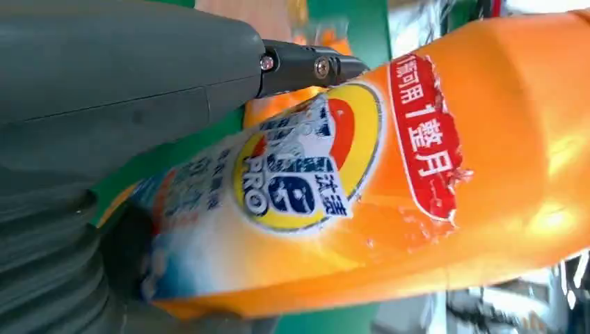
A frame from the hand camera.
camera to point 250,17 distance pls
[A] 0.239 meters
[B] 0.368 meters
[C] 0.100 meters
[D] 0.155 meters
[B] 0.368 meters
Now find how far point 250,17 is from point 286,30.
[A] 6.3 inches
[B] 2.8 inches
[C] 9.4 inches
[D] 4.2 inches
[B] 2.8 inches
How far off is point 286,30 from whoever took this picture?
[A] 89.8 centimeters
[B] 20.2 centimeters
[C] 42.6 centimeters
[C] 42.6 centimeters
